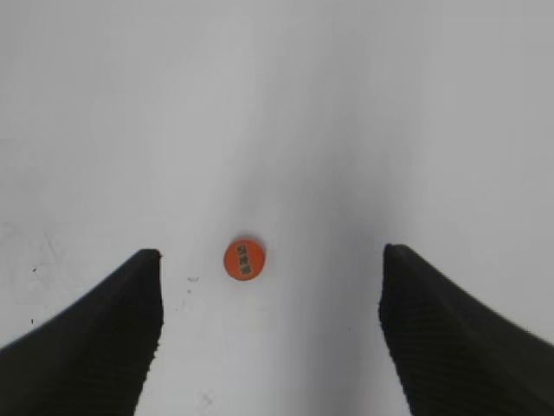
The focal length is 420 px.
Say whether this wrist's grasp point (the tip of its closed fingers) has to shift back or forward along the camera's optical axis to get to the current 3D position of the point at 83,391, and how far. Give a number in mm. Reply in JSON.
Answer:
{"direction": "back", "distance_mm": 48}

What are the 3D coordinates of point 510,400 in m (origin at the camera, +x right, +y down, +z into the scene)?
(0.033, 0.030, 0.061)

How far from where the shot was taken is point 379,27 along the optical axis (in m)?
0.351

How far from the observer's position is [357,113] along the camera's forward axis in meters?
0.335

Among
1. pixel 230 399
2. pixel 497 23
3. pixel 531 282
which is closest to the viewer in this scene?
pixel 230 399

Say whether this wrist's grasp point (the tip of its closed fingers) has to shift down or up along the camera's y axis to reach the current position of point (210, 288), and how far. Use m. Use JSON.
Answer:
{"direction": "down", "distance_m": 0.043}

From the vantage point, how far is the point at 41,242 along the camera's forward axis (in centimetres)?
30.1

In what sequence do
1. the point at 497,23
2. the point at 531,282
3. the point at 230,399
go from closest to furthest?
the point at 230,399, the point at 531,282, the point at 497,23

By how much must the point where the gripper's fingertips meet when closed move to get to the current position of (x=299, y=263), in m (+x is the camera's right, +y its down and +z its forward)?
(0.016, 0.027, 0.188)

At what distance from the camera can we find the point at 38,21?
0.335m

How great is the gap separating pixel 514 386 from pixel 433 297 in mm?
29

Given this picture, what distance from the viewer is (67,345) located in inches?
2.92

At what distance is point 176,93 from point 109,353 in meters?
0.272

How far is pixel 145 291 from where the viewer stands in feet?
0.342

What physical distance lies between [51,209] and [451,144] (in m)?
0.303

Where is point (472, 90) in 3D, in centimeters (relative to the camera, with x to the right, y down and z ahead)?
(15.5, -8.2, 34.4)

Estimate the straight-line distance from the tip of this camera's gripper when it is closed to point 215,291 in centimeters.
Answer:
19.2

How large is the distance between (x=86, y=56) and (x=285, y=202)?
0.627 feet

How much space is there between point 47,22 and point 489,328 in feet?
1.225

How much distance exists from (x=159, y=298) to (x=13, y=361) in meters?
0.048

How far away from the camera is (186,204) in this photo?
0.313m

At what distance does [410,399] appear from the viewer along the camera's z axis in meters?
0.103

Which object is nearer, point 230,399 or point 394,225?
point 230,399

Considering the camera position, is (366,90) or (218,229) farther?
(366,90)

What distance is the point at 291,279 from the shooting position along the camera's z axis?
1.007 ft

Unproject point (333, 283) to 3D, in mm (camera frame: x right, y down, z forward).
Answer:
(40, 66, 308)
